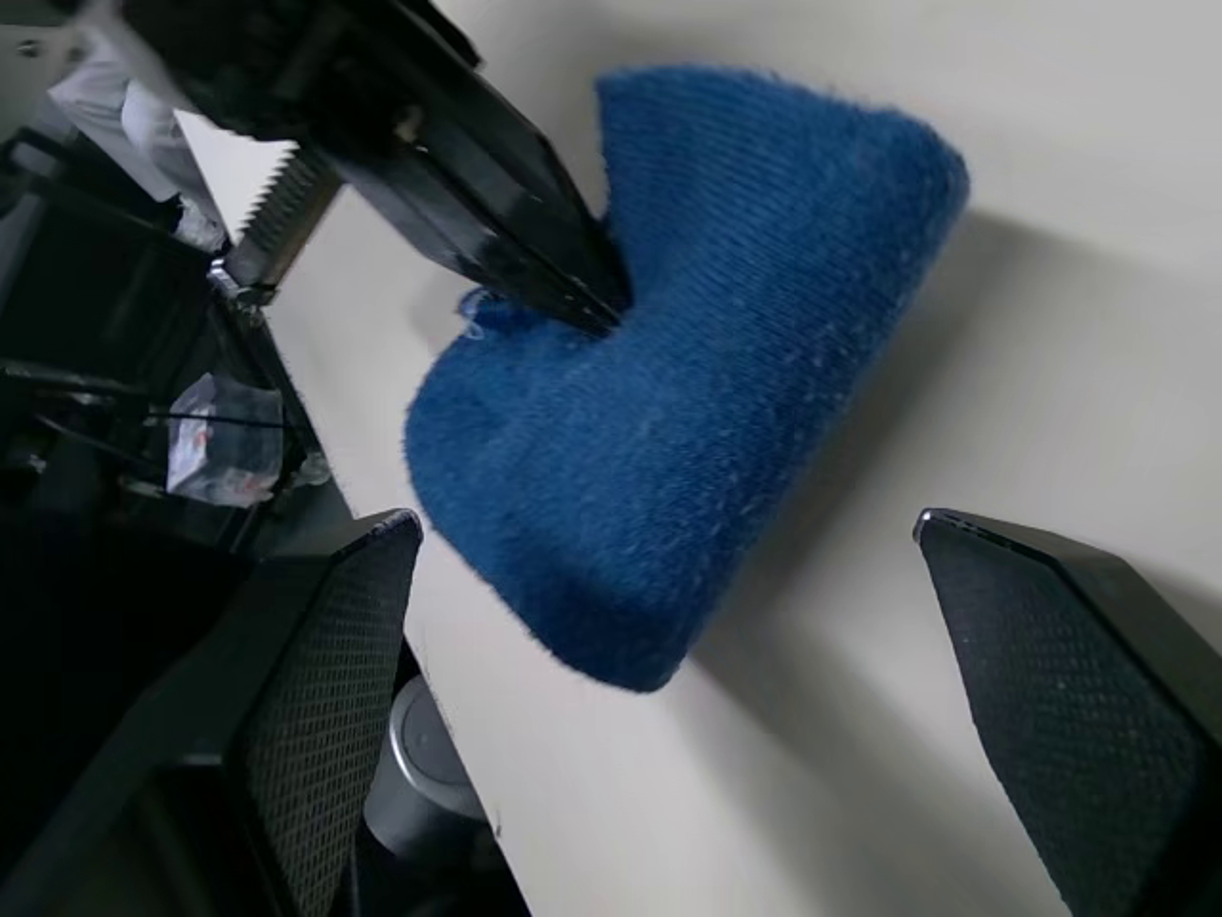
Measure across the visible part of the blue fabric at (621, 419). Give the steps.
Real size ≈ 8.7 cm
Endpoints: (512, 607), (811, 94)
Apparent size = √((811 - 512)² + (607 - 94)²) = 594 px
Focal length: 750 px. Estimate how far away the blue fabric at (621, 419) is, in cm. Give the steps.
Distance from the camera = focal length × real size / apparent size = 750 × 8.7 / 594 = 11.0 cm
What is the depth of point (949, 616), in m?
0.09
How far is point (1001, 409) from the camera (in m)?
0.10
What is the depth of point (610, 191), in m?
0.14
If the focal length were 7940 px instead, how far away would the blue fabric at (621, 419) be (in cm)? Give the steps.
Distance from the camera = focal length × real size / apparent size = 7940 × 8.7 / 594 = 116.3 cm
